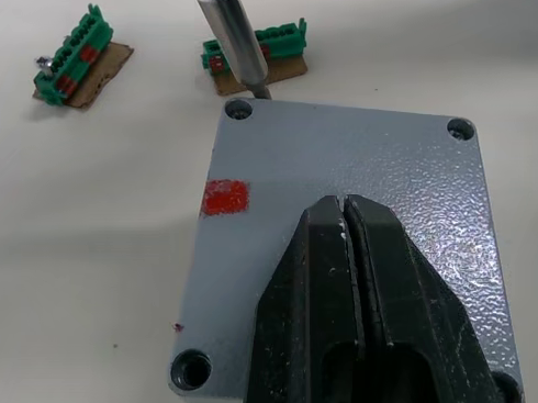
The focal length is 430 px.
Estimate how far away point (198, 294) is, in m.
0.089
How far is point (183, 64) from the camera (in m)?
0.217
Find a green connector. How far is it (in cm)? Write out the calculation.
Position in the image: (81, 49)
Opposite edges: (43, 99), (103, 20)
Apparent size = √((103 - 43)² + (99 - 20)²) = 99 px
Actual size ≈ 4.6 cm
Depth = focal length · actual size / apparent size = 430 · 4.6 / 99 = 20.0 cm
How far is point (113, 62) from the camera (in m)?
0.206
